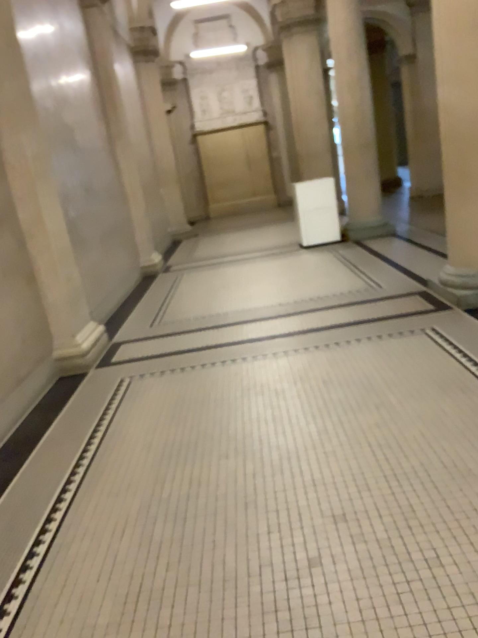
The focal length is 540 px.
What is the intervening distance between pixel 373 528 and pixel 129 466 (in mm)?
1337

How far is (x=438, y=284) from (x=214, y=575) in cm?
369

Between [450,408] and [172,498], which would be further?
[450,408]

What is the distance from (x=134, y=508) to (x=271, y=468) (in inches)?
25.9

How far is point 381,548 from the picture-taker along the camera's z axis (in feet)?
6.39

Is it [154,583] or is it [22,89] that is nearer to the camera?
[154,583]

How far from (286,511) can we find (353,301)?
300cm

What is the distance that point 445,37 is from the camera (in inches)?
161

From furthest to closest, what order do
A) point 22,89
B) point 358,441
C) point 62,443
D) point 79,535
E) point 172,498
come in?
point 22,89 → point 62,443 → point 358,441 → point 172,498 → point 79,535

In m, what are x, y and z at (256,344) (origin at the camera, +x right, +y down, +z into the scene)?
(0.13, 0.22, 4.38)

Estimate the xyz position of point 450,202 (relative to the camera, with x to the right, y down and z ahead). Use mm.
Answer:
(1713, -936, 4383)

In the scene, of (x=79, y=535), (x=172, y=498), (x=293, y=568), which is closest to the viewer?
(x=293, y=568)

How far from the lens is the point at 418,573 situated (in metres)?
1.81

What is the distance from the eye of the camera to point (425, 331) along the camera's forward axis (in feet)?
13.0

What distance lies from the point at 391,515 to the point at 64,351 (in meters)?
3.18

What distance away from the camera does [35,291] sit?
4234mm

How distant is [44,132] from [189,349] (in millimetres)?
2196

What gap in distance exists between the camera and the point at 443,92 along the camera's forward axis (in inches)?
165

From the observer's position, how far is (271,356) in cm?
406

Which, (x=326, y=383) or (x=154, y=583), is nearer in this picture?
(x=154, y=583)

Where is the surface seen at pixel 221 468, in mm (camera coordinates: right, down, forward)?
(-90, 745, 2654)

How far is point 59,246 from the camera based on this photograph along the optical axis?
4.47 metres

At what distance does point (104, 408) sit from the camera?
3631 millimetres
